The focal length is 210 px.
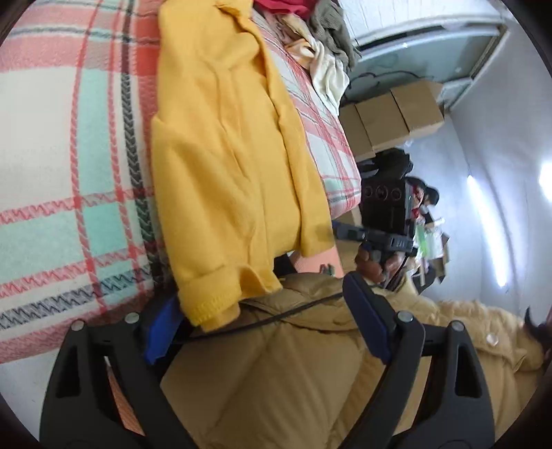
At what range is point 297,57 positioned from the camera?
43.6cm

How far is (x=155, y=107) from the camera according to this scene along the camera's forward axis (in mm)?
111

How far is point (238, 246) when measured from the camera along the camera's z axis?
122mm

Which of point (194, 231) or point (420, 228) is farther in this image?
point (420, 228)

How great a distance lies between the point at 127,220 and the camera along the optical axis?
0.290 feet

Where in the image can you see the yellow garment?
(227, 165)

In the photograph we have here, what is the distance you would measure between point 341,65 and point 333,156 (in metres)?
0.355

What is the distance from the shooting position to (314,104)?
441mm

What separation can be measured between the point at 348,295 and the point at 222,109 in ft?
0.497

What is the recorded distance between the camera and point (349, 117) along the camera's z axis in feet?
3.921

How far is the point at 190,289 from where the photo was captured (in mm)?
89

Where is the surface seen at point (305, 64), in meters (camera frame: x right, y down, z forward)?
(0.099, -0.430, 0.468)

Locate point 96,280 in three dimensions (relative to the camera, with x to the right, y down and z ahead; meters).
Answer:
(-0.076, 0.027, 0.068)

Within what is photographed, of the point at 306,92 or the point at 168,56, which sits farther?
the point at 306,92

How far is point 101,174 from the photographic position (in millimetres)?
80

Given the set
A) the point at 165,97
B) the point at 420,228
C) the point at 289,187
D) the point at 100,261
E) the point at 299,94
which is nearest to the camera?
the point at 100,261

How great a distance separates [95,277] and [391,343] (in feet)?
0.409

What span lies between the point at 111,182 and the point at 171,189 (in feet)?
0.113
